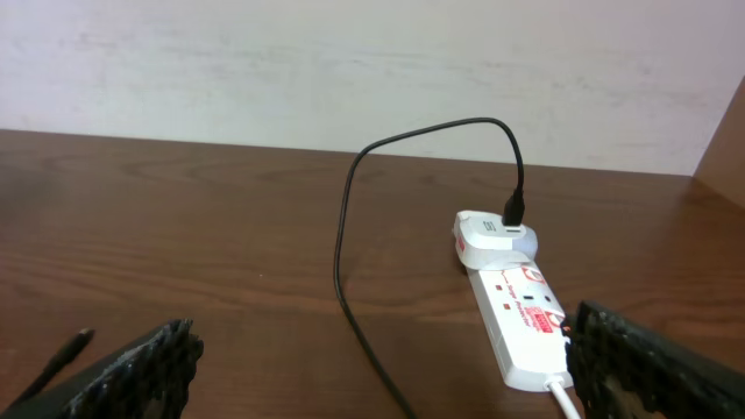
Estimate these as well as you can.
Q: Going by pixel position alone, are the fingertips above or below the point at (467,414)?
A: above
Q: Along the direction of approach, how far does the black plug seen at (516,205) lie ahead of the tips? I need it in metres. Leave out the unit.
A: 0.236
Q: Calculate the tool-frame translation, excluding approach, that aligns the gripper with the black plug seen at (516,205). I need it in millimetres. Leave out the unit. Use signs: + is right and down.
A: [130, 67]
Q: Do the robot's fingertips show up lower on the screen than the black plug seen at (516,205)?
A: yes
